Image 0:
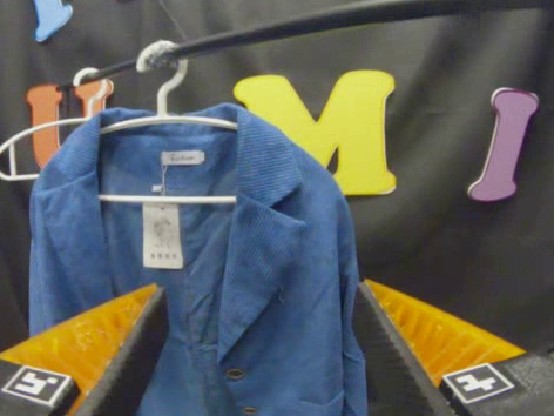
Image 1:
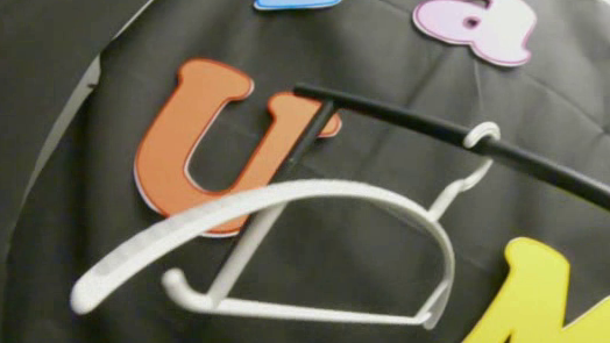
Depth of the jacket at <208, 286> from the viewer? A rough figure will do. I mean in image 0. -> 0.44 m.
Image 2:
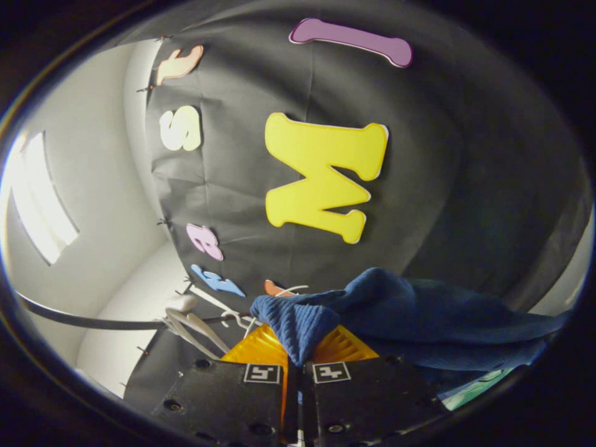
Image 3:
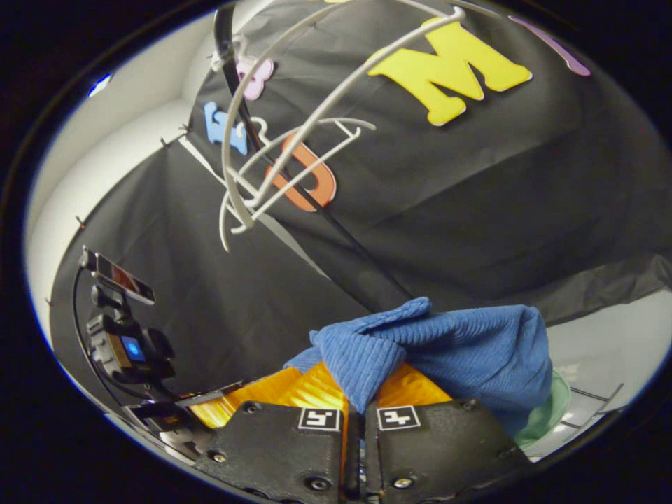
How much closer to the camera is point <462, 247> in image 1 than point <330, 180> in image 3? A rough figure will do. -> 0.16 m.
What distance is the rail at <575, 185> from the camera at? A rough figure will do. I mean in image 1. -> 0.18 m.
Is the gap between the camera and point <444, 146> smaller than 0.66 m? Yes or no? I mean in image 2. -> Yes.
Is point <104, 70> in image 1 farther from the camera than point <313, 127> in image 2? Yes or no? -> Yes.
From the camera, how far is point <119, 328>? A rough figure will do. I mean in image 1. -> 0.56 m.
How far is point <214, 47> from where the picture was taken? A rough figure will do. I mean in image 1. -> 0.61 m.
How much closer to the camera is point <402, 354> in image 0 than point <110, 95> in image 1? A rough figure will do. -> 0.49 m.
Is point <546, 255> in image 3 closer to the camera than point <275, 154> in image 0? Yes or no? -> No.
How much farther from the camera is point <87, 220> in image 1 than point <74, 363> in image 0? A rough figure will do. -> 0.49 m.
